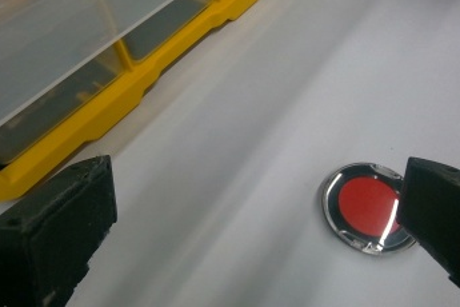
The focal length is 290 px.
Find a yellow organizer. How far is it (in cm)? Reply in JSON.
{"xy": [0, 183], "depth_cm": 18.9}
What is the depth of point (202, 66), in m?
0.28
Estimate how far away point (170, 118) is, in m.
0.25
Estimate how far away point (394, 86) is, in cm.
25.2
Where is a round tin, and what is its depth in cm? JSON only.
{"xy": [363, 187], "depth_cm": 19.4}
